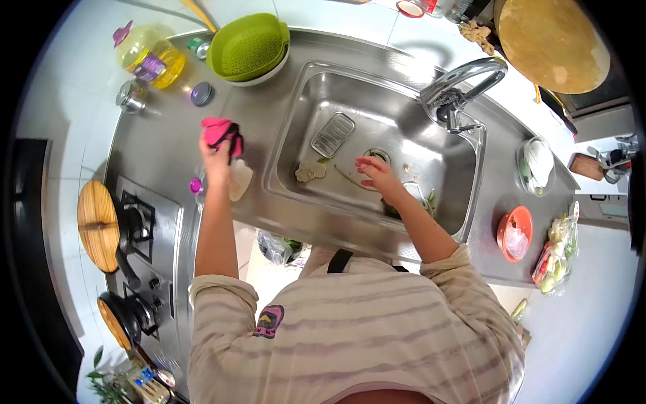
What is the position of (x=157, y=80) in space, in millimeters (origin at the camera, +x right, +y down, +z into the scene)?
(-612, -441, 454)

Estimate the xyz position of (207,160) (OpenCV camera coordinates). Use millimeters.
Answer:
(-256, -91, 383)

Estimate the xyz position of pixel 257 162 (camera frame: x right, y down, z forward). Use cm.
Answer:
(-22.2, -12.8, 62.7)

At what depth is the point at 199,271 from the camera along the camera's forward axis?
0.324 m

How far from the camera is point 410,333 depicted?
182 mm

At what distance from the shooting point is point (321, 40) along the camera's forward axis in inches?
20.68

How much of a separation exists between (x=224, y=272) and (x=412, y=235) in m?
0.379

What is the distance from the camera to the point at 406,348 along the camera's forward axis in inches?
6.53

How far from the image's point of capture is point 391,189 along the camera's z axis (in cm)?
41.2

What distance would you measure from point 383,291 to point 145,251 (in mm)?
798

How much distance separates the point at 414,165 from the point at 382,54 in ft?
1.372

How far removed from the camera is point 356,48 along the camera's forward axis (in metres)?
0.507

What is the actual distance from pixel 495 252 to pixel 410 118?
549 millimetres

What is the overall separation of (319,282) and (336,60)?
1.975ft

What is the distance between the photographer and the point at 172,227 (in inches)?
20.34

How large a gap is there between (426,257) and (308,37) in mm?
733

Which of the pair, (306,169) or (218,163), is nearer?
(218,163)

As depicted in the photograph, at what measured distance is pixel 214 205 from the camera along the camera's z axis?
0.361 m

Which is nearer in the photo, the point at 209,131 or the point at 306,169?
the point at 209,131

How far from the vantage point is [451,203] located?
63.8 cm
